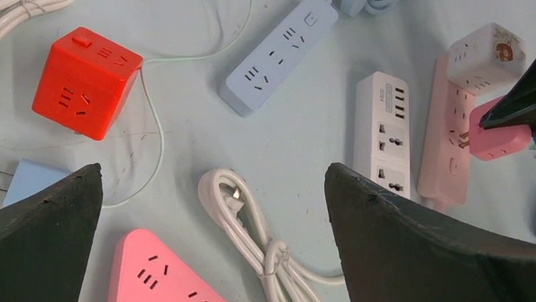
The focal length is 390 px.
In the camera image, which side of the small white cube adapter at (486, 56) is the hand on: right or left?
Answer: left
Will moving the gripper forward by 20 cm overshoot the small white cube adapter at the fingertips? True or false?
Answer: false
